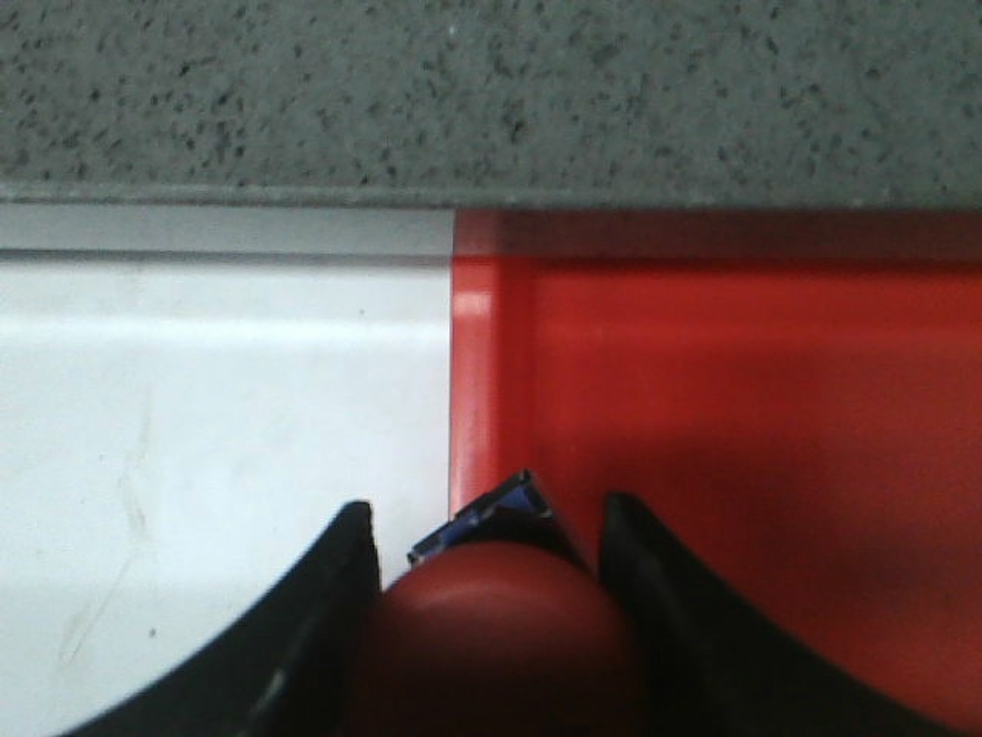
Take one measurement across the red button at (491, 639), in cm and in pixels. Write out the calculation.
Real size ≈ 3.1 cm
Endpoints: (365, 639), (631, 639)
Size in the image = 631 - 365 = 266 px
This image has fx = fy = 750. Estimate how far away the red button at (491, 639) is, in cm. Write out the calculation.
Depth = focal length × real size / size in the image = 750 × 3.1 / 266 = 8.7 cm
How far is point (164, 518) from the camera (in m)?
0.240
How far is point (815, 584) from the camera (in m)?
0.223
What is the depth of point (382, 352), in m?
0.244
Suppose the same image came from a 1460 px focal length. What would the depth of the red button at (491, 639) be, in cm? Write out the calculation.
Depth = focal length × real size / size in the image = 1460 × 3.1 / 266 = 17.0 cm
